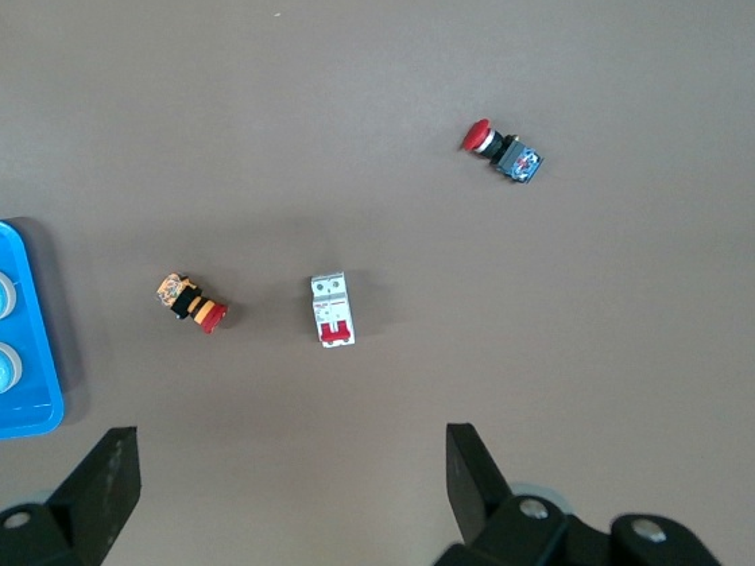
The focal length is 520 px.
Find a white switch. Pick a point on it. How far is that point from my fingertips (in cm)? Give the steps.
Where the fingertips would meet: pixel (292, 434), depth ≈ 16.4 cm
White switch: pixel (332, 311), depth ≈ 55.0 cm
Forward = object depth − fingertip depth = 55.0 − 16.4 = 38.6 cm
Right of the fingertips ≈ 1.7 cm
Down from the fingertips ≈ 1.1 cm
Straight-line distance = √(forward² + right² + down²) = √(38.6² + 1.7² + 1.1²) = 38.7 cm
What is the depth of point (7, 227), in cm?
57.9
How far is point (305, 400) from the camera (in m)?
0.64
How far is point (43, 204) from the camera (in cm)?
60.7
